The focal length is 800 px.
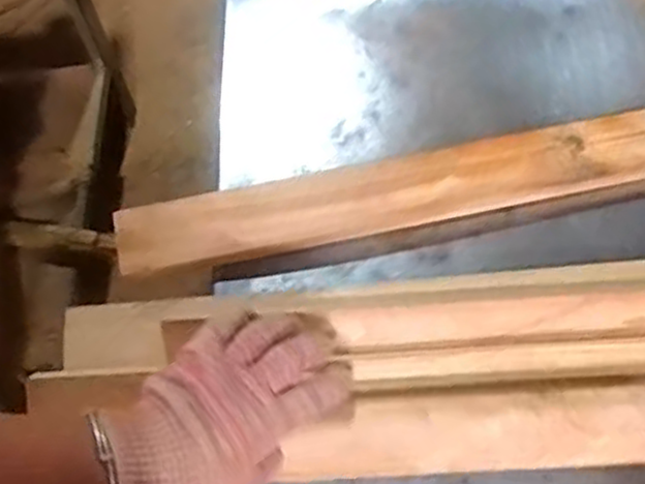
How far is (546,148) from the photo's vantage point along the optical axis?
2.462 ft

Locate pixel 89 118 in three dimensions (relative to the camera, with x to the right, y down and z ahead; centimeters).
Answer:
(-42.8, -22.7, 147.1)

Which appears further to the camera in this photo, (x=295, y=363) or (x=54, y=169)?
(x=54, y=169)

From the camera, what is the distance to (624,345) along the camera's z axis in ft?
2.039

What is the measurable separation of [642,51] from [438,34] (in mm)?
208

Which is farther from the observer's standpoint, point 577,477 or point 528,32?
point 528,32

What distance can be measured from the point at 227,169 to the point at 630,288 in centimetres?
38.1

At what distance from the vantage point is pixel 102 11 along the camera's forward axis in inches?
82.54

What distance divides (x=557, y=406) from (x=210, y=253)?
32.4cm

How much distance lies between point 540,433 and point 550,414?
20 millimetres

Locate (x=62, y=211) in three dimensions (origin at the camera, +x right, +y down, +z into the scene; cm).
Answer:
(-46.5, -5.5, 143.2)

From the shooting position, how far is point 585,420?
583mm

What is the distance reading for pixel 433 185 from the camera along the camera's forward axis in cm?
74.1

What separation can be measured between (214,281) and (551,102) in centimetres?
38.1

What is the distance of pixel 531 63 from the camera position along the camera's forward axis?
2.741ft

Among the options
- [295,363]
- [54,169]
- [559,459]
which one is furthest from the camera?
[54,169]

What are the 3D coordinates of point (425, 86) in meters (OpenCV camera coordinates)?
(0.106, -0.160, 0.829)

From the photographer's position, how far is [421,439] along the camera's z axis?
1.957ft

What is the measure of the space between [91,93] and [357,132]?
823 millimetres

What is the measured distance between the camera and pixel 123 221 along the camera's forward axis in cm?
73.5

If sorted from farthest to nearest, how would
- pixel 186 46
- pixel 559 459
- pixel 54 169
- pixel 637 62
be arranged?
pixel 186 46
pixel 54 169
pixel 637 62
pixel 559 459

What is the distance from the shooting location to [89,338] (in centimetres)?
67.9
